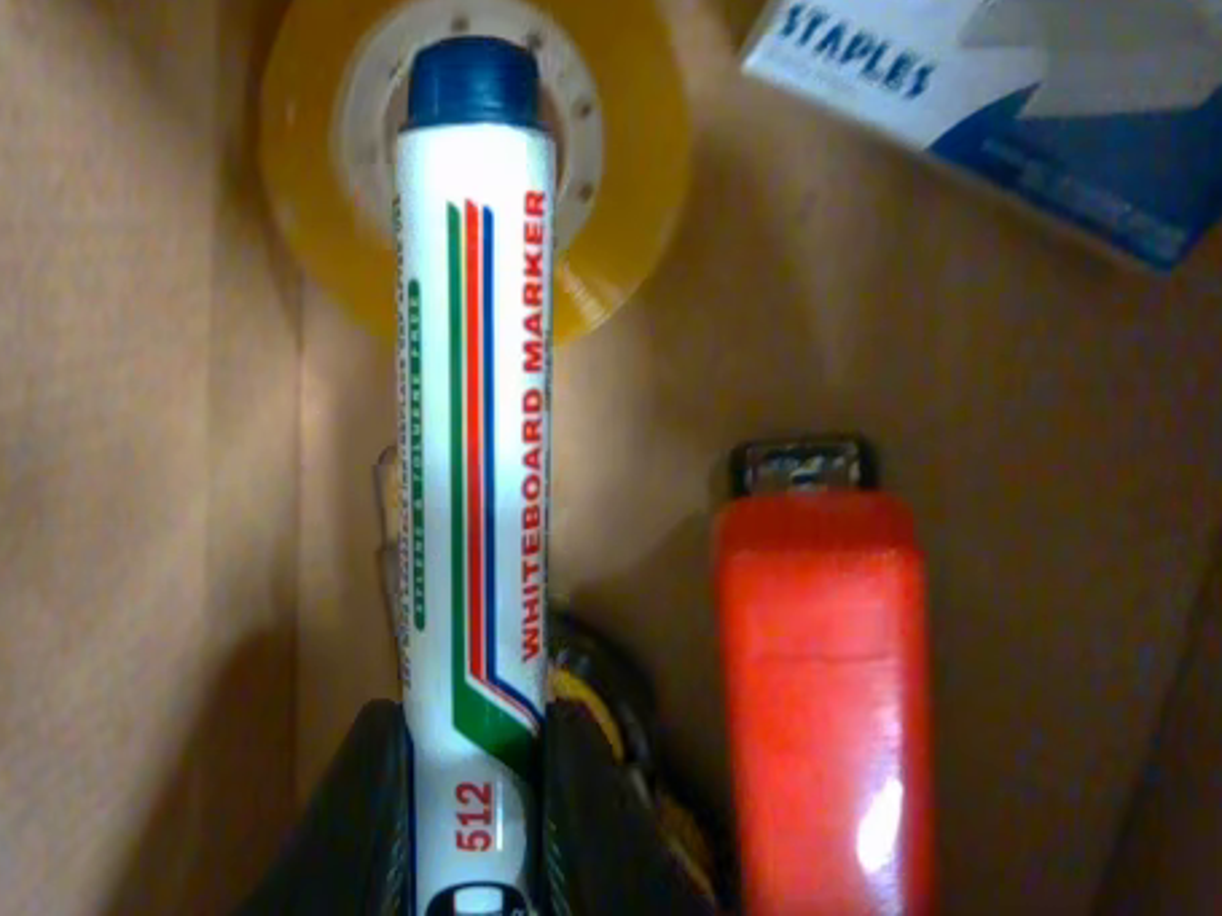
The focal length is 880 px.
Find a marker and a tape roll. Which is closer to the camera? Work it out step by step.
Marker: pixel (474, 173), depth: about 7.5 cm
Tape roll: pixel (565, 1), depth: about 10.4 cm
Depths: 7.5 < 10.4
Closer to the camera: marker
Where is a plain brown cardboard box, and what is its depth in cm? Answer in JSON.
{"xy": [9, 404], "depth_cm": 8.6}
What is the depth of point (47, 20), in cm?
8.2
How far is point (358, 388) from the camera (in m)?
0.139
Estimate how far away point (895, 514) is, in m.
0.084
